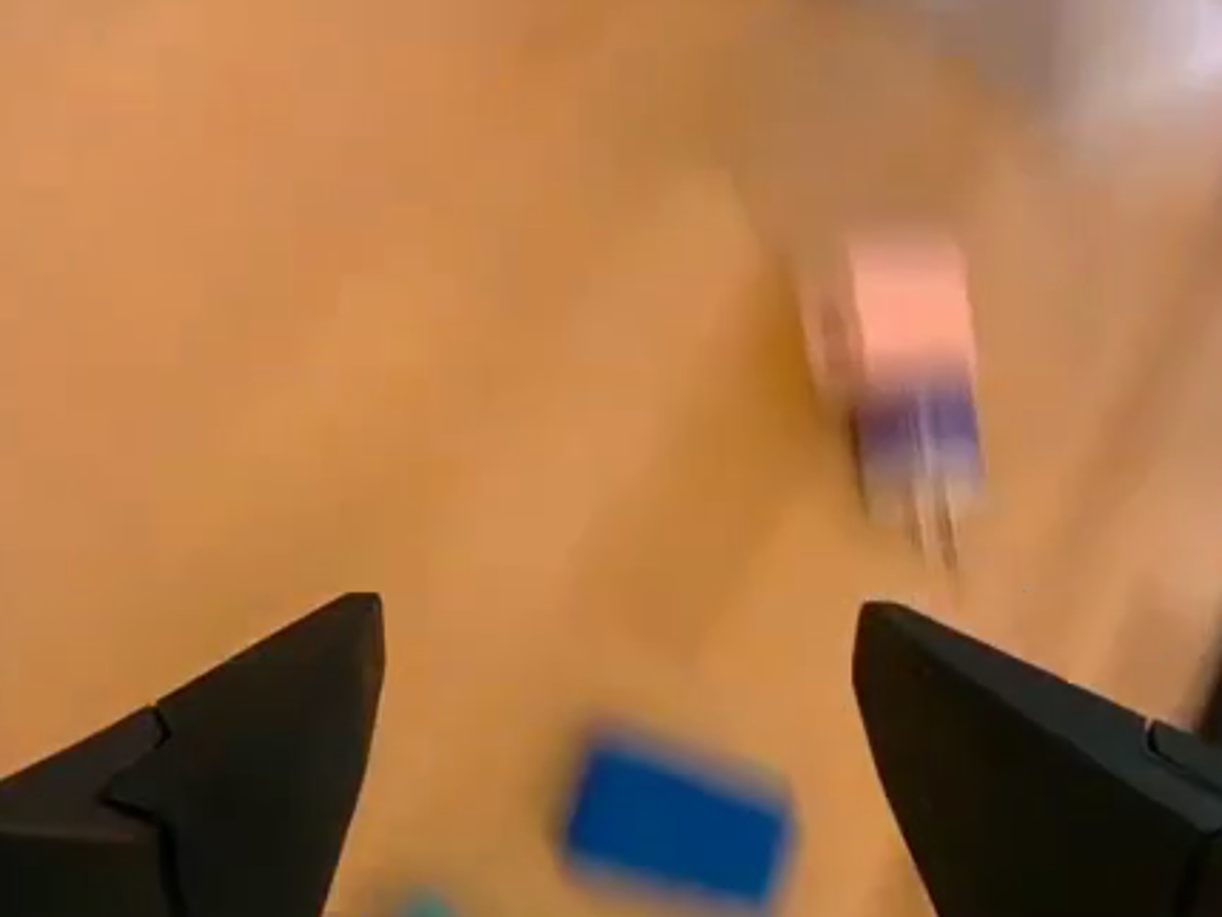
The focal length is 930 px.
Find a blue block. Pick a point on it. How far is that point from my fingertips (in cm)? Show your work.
Where the fingertips would meet: at (615, 637), depth ≈ 11.0 cm
Blue block: at (676, 824), depth ≈ 25.9 cm
Forward = object depth - fingertip depth = 25.9 - 11.0 = 14.9 cm
Right of the fingertips ≈ 3.1 cm
Down from the fingertips ≈ 7.9 cm
Straight-line distance = √(forward² + right² + down²) = √(14.9² + 3.1² + 7.9²) = 17.1 cm
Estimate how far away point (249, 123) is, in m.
0.243
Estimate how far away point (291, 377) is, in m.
0.238
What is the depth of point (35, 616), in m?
0.209
